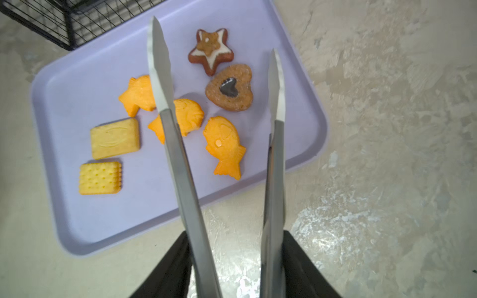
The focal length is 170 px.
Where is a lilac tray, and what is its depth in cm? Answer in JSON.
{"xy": [77, 103], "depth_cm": 22.0}
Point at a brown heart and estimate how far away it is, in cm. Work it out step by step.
Location: (229, 89)
Opposite edges: (205, 89), (250, 86)
Apparent size = √((250 - 205)² + (89 - 86)²) = 45 px
Actual size ≈ 4.9 cm
Depth = focal length × actual size / apparent size = 170 × 4.9 / 45 = 18.5 cm
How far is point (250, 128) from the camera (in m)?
0.185
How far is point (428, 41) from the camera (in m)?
0.171
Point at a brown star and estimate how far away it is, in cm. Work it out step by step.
Location: (211, 50)
Opposite edges: (189, 53), (232, 51)
Apparent size = √((232 - 189)² + (53 - 51)²) = 43 px
Actual size ≈ 4.9 cm
Depth = focal length × actual size / apparent size = 170 × 4.9 / 43 = 19.4 cm
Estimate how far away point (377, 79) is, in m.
0.174
